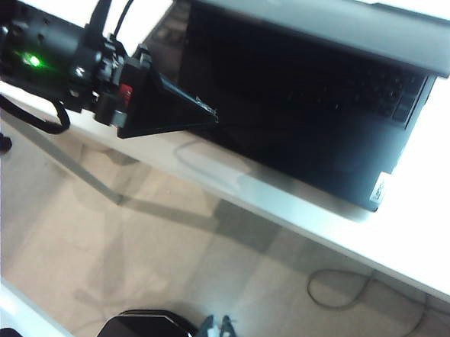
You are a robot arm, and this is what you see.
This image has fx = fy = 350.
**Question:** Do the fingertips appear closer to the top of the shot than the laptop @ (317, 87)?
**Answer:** no

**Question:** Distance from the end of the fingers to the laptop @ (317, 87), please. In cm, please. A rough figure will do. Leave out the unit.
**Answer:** 35

